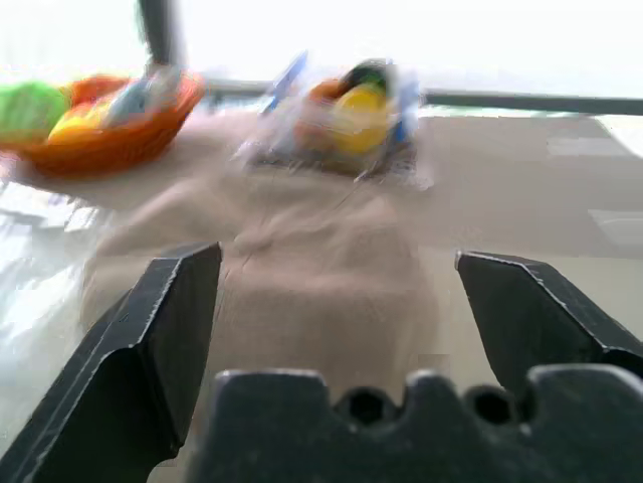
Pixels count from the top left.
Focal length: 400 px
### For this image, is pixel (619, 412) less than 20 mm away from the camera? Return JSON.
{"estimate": false}

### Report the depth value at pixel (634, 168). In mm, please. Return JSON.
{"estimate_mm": 401}

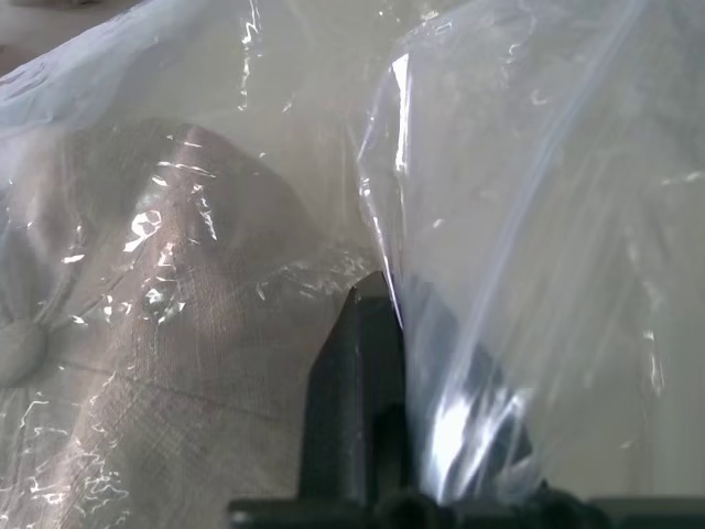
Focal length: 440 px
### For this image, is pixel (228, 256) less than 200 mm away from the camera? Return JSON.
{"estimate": true}

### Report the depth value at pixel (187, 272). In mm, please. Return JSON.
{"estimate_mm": 98}

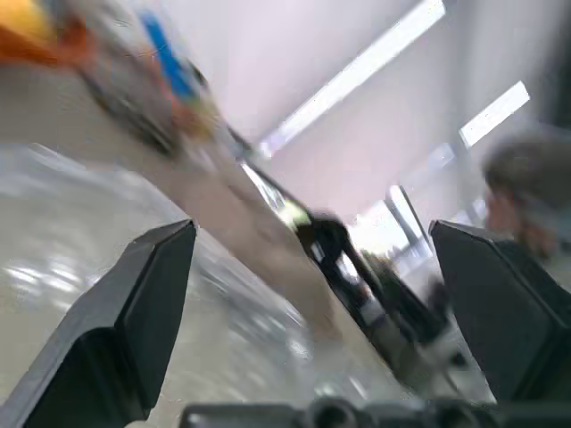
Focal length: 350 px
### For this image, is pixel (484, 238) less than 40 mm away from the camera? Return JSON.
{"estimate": false}

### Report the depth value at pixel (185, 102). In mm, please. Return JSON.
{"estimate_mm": 444}

